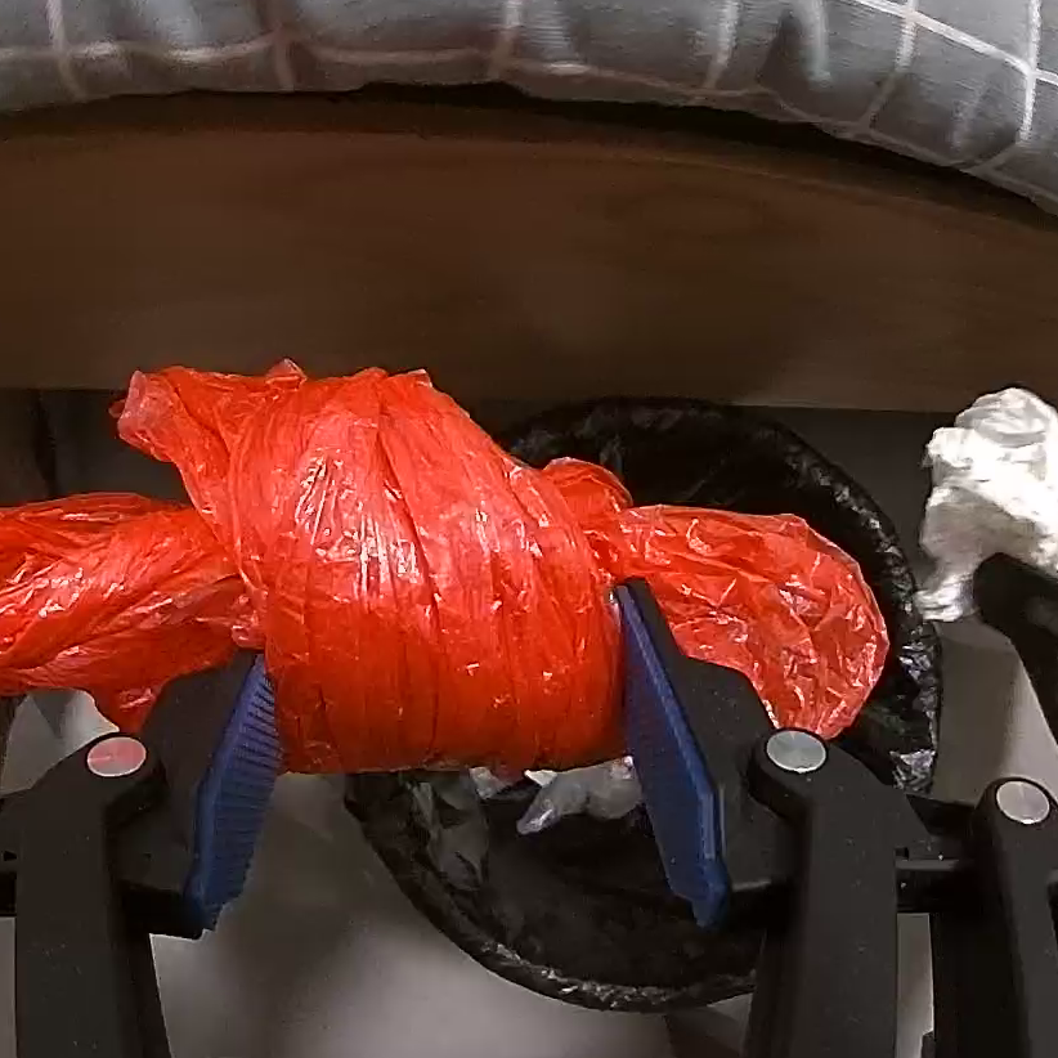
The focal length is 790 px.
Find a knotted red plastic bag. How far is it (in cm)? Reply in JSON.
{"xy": [420, 587], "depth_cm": 9.5}
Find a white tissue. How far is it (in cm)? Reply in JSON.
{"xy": [1027, 488], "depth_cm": 14.4}
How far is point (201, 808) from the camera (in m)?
0.069
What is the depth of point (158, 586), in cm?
9.3
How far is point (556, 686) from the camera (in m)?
0.097
